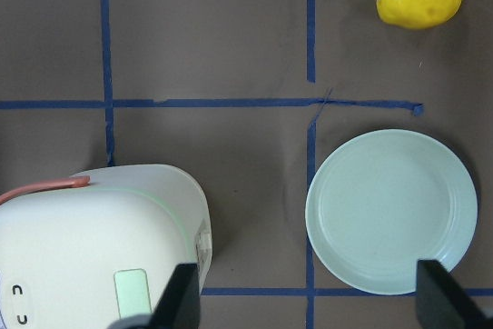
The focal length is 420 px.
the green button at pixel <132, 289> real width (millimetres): 26
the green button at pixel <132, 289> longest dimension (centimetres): 3.7
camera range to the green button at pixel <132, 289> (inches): 13.2
